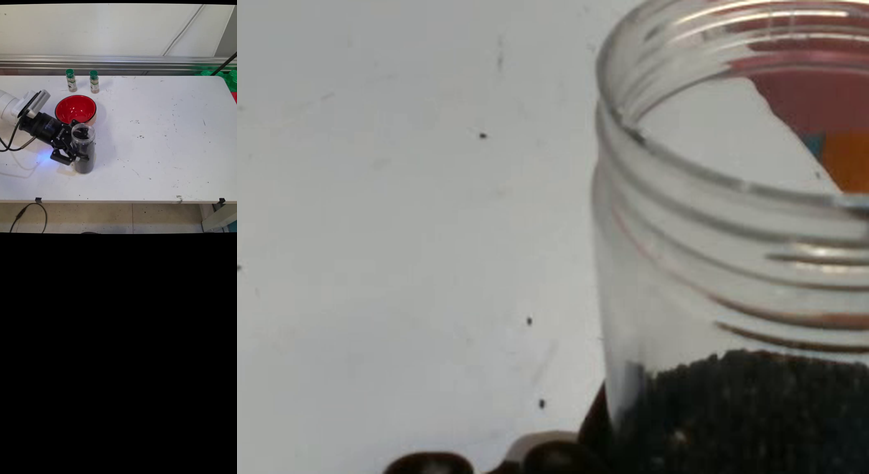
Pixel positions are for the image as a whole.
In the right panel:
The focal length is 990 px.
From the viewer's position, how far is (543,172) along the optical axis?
39.3 cm

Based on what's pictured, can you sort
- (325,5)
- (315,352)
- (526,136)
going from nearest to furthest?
(315,352) → (526,136) → (325,5)

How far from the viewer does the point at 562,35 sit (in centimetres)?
46.5

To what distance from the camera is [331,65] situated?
1.466ft

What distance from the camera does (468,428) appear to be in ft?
1.000

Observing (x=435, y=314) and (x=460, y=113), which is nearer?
(x=435, y=314)

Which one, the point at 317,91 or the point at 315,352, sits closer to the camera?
the point at 315,352

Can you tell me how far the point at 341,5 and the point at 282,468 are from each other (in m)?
0.260

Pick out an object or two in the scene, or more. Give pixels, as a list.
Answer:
- jar [833,285]

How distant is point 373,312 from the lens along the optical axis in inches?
13.37

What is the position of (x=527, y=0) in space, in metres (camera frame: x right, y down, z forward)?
(-0.012, -0.115, 0.488)

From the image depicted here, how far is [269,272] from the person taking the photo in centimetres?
35.4

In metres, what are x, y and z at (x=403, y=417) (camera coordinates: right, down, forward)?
(-0.046, 0.055, 0.308)

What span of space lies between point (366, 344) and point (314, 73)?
0.531 ft

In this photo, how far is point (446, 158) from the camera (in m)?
0.400

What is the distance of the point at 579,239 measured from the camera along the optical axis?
36.5 centimetres

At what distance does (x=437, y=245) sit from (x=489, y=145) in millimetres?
60

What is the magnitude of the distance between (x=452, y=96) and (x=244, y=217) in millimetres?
104
